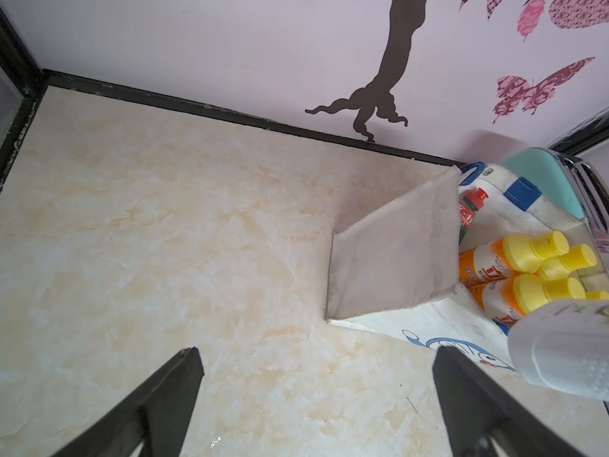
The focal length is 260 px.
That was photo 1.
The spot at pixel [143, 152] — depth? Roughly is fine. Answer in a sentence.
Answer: The distance between the lens and the spot at pixel [143, 152] is 0.42 m.
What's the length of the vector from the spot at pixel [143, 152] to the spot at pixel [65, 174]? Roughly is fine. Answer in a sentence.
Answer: Going straight from the spot at pixel [143, 152] to the spot at pixel [65, 174] covers 0.10 m.
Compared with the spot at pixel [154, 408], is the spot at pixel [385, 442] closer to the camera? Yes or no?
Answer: no
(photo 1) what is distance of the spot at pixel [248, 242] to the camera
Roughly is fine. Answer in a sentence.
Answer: The spot at pixel [248, 242] appears at a camera distance of 0.42 m.
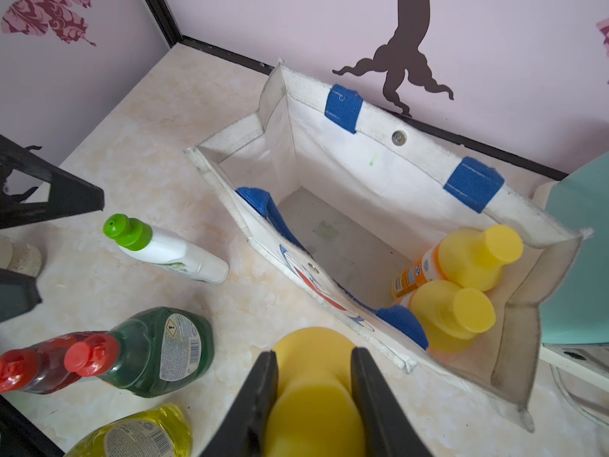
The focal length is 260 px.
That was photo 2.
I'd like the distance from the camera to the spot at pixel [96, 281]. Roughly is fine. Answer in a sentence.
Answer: From the lens, the spot at pixel [96, 281] is about 0.46 m away.
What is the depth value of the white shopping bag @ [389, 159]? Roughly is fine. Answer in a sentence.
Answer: From the viewpoint of this photo, the white shopping bag @ [389, 159] is 0.27 m away.
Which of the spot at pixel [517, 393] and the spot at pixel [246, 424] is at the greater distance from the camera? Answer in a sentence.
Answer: Comparing the spot at pixel [246, 424] and the spot at pixel [517, 393], the more distant object is the spot at pixel [517, 393].
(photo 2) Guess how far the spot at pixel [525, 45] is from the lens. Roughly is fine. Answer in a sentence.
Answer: The estimated depth of the spot at pixel [525, 45] from the camera is 0.37 m.
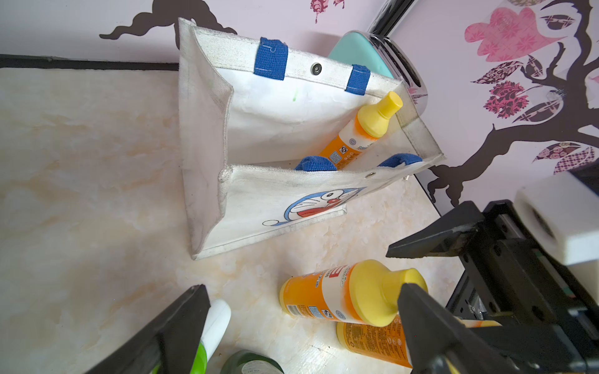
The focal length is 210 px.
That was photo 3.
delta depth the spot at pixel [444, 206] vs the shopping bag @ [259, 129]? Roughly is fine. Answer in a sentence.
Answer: The extra depth of the spot at pixel [444, 206] over the shopping bag @ [259, 129] is 0.41 m.
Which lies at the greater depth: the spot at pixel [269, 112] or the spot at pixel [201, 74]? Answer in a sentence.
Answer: Ranking the spot at pixel [269, 112] and the spot at pixel [201, 74] by depth, the farther comes out as the spot at pixel [269, 112].
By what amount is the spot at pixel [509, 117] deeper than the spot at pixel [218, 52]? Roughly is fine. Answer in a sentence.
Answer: Depth-wise, the spot at pixel [509, 117] exceeds the spot at pixel [218, 52] by 0.36 m.
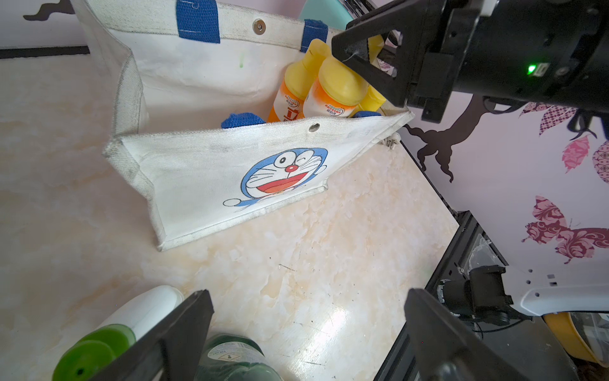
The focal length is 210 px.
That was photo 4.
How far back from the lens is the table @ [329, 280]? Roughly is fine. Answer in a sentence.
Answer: The camera depth at the table @ [329, 280] is 0.40 m.
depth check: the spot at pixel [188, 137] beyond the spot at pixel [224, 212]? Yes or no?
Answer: no
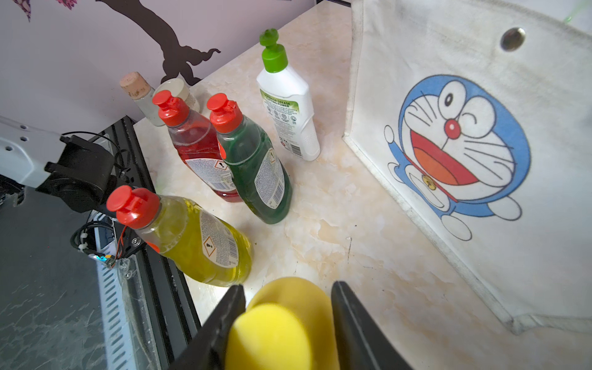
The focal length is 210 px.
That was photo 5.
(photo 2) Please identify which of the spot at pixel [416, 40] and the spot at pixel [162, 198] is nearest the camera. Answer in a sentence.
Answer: In the depth comparison of the spot at pixel [416, 40] and the spot at pixel [162, 198], the closer one is the spot at pixel [416, 40].
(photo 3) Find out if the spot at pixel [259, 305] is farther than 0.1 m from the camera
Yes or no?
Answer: yes
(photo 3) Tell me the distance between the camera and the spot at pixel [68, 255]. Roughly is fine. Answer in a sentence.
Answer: The distance between the lens and the spot at pixel [68, 255] is 0.25 m.
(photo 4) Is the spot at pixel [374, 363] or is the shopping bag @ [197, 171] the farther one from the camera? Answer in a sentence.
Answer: As for the spot at pixel [374, 363] and the shopping bag @ [197, 171], the farther away is the spot at pixel [374, 363].
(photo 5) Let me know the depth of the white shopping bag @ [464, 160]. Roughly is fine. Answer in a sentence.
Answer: The distance between the lens and the white shopping bag @ [464, 160] is 0.18 m.
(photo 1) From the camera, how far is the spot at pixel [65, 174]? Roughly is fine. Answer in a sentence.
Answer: From where the picture was taken, the spot at pixel [65, 174] is about 0.37 m away.
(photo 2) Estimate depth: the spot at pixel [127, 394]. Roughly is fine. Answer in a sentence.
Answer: From where the picture was taken, the spot at pixel [127, 394] is about 0.39 m away.
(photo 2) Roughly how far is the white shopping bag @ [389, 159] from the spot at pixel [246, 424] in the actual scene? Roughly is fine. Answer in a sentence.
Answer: The vector from the white shopping bag @ [389, 159] to the spot at pixel [246, 424] has a length of 0.26 m.
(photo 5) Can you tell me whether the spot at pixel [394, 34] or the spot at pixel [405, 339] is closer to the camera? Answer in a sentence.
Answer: Between the spot at pixel [394, 34] and the spot at pixel [405, 339], the one closer to the camera is the spot at pixel [394, 34].
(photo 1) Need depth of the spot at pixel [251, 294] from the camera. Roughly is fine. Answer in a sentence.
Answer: Relative to the camera, the spot at pixel [251, 294] sits at a depth of 0.40 m.
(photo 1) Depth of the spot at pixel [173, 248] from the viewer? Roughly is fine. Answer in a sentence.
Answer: Judging by eye, the spot at pixel [173, 248] is 0.38 m from the camera.
